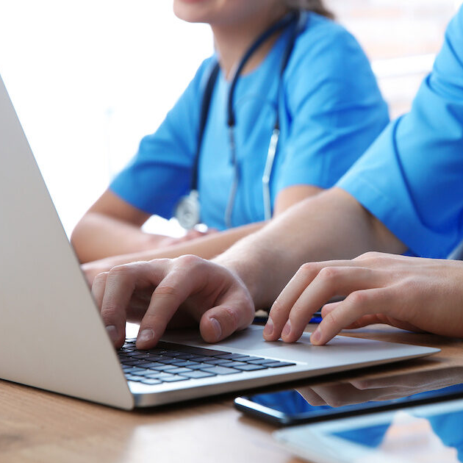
[request] Give me the depth of the stethoscope seen at (x=192, y=198). Roughly is fine. Reply in plain English.
[reply] The depth is 179 cm.
[request] Can you measure the stethoscope seen at (x=192, y=198) to the laptop keyboard seen at (x=187, y=362)? Roughly is fine. Reply in plain English.
[reply] Roughly 96 cm.
[request] Looking at this photo, is the blue scrub top seen at (x=306, y=139) or the laptop keyboard farther from where the picture was taken? Reply in plain English.
[reply] The blue scrub top is more distant.
